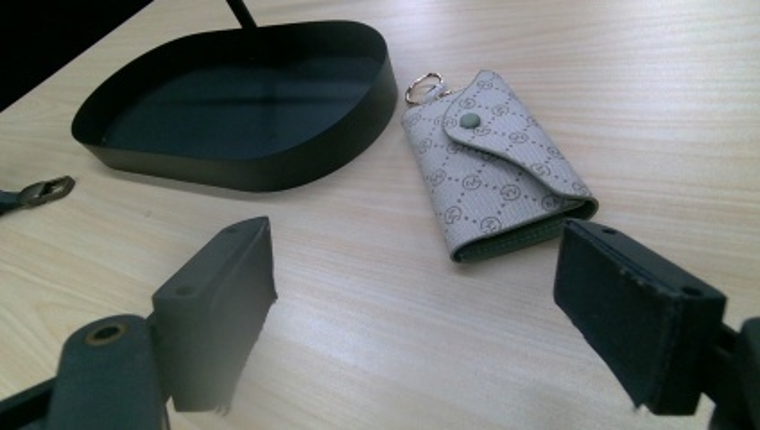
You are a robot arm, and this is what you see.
The span of the grey patterned key pouch from edge to edge is 6.0 centimeters.
The z-distance from the camera to the grey patterned key pouch is 17.2 centimeters.
